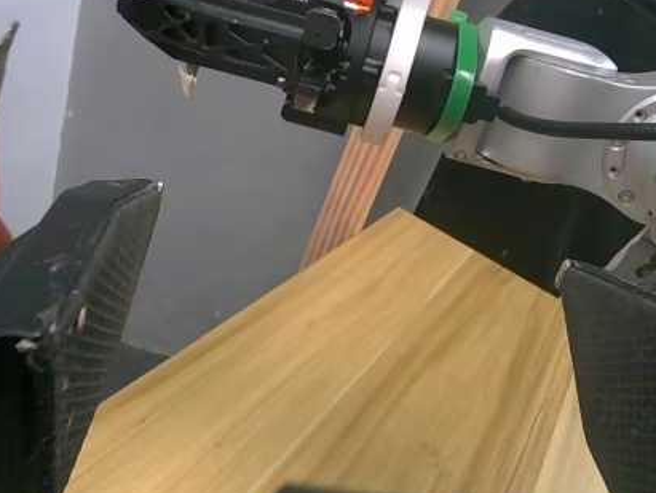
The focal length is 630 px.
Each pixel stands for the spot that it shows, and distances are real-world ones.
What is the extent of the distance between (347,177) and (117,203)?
0.709 meters

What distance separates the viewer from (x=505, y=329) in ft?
1.756

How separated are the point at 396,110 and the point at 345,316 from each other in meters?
0.301

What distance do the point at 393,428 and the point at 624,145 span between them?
25.6cm

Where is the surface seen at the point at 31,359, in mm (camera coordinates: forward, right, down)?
(62, -29, 11)

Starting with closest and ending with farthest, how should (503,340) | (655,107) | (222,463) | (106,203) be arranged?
(106,203), (655,107), (222,463), (503,340)

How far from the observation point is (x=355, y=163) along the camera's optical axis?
76.2cm

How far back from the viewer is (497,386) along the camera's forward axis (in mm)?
474

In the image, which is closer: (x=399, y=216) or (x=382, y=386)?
(x=382, y=386)

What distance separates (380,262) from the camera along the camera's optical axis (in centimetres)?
60.7

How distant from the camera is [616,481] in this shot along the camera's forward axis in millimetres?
87

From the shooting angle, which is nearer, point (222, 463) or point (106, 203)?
point (106, 203)

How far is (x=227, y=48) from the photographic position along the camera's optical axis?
0.233 m

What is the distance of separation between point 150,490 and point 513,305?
351 mm

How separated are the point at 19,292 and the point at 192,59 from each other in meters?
0.192

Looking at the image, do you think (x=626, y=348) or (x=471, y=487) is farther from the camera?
(x=471, y=487)

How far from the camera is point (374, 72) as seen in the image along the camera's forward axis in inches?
9.25

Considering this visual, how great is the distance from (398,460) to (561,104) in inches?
10.07

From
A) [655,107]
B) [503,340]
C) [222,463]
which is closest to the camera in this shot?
[655,107]

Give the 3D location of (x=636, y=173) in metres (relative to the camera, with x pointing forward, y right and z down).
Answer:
(0.241, 0.119, -0.029)

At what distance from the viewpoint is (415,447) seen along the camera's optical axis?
0.416m

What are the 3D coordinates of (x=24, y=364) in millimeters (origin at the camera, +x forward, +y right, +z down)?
(62, -30, 12)

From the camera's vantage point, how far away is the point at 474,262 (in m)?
0.626
